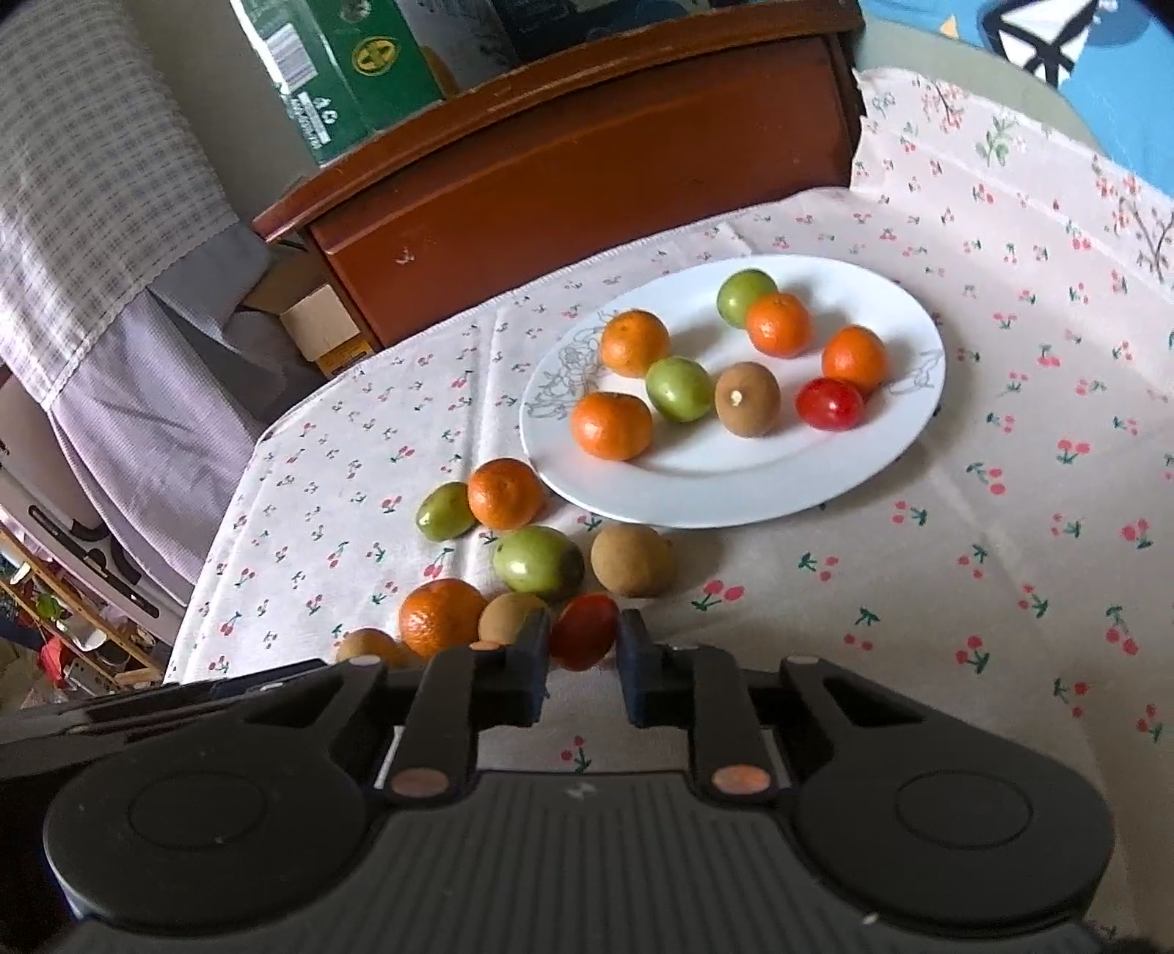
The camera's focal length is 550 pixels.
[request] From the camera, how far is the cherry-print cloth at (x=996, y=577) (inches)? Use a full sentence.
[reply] Relative to the camera, the cherry-print cloth at (x=996, y=577) sits at a depth of 5 inches.
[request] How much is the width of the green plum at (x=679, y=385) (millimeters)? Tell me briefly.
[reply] Measured across, the green plum at (x=679, y=385) comes to 27 millimeters.
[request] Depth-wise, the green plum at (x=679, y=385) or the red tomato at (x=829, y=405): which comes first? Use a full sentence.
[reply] Measured from the camera, the closer of the green plum at (x=679, y=385) and the red tomato at (x=829, y=405) is the red tomato.
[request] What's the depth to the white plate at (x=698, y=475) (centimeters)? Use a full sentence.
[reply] Measured from the camera, the white plate at (x=698, y=475) is 21 centimeters away.
